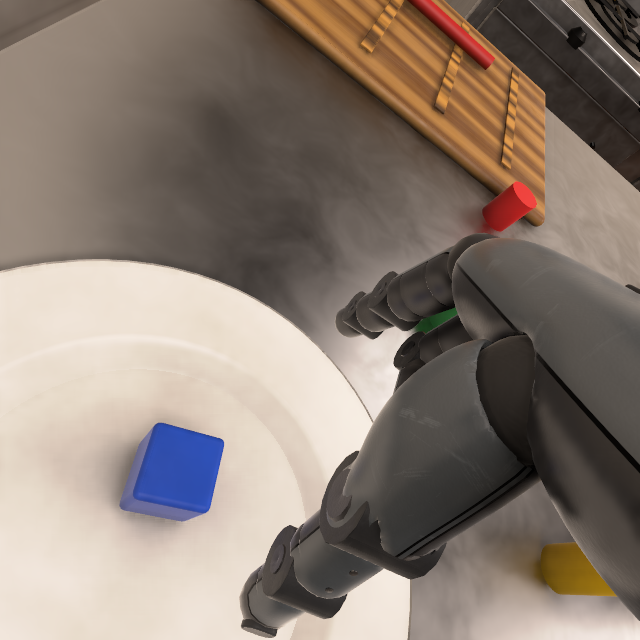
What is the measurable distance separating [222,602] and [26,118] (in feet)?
1.009

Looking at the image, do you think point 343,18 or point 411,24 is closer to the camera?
point 343,18

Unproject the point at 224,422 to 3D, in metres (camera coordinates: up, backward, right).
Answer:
(-0.059, -0.261, -0.055)

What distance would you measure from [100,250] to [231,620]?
0.215 metres

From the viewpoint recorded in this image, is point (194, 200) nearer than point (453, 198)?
Yes

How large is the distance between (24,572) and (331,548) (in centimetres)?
15.8

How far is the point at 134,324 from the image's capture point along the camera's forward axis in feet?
0.818

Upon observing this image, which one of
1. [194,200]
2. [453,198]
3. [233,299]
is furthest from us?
[453,198]

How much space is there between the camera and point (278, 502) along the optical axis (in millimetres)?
256

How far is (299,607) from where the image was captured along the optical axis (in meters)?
0.120

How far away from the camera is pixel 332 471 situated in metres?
0.270

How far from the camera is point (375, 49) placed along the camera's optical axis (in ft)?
1.755

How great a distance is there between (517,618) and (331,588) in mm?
273

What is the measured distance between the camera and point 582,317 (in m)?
0.076

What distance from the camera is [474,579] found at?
305mm

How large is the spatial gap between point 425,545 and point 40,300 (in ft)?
0.718

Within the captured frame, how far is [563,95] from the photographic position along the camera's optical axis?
4.946ft

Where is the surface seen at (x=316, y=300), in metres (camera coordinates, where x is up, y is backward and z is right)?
(0.015, -0.343, -0.003)

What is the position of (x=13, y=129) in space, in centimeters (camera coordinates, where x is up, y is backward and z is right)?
(11.8, -28.1, -19.0)

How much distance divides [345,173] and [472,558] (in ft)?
1.101

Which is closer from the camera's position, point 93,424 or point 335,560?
point 335,560

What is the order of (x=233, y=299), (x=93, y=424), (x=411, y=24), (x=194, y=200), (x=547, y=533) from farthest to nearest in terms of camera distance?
(x=411, y=24)
(x=547, y=533)
(x=194, y=200)
(x=233, y=299)
(x=93, y=424)

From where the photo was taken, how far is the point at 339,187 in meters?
0.417
